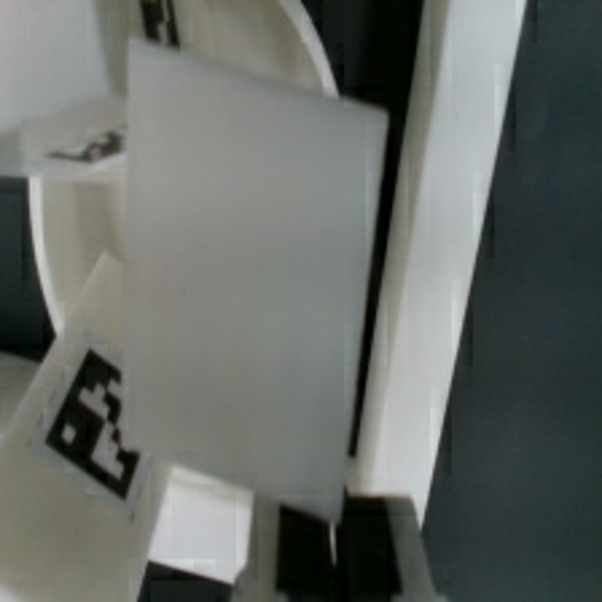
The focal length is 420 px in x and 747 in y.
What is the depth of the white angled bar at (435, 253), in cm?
12.7
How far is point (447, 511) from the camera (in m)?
0.186
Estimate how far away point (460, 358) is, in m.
0.170
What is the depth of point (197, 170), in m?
0.066
